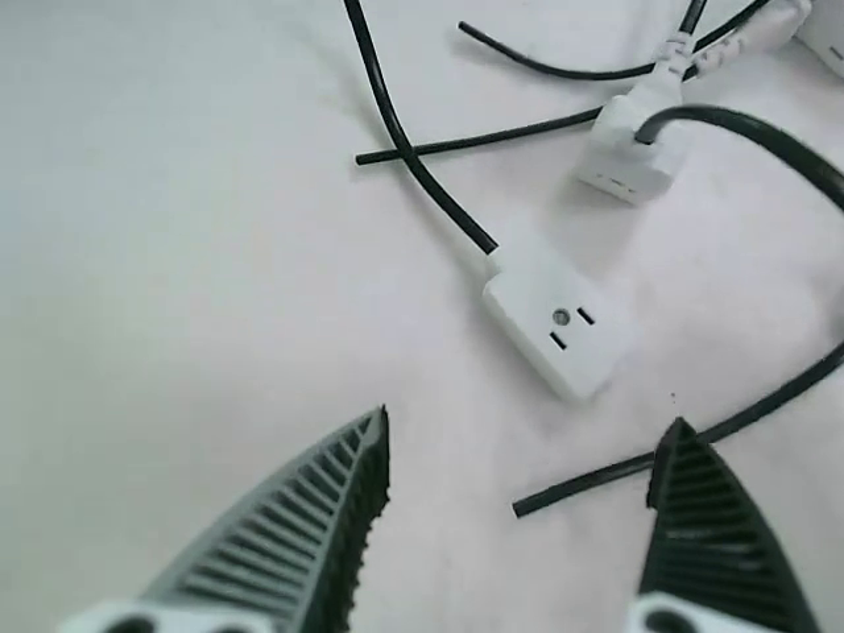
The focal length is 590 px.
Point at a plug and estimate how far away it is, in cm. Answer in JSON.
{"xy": [567, 329], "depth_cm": 19.4}
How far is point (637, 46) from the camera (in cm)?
23.7
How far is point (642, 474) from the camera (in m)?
0.20
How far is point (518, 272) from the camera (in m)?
0.20
